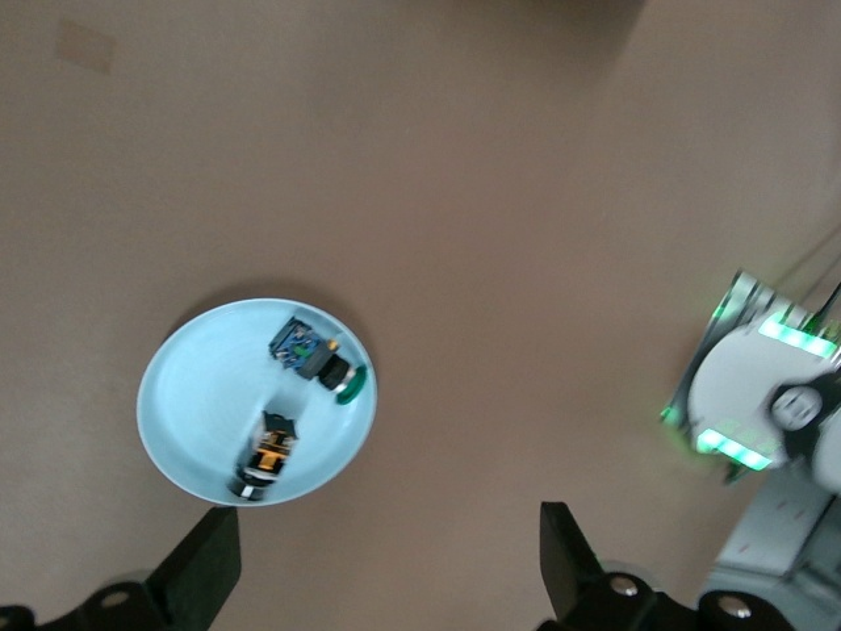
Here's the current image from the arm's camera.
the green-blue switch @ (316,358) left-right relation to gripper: Left
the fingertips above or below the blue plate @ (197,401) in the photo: Below
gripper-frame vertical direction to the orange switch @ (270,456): Down
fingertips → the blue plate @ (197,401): 30.3 centimetres
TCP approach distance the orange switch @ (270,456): 24.6 centimetres
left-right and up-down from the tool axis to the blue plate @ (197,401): 17.4 centimetres to the left, 2.5 centimetres down
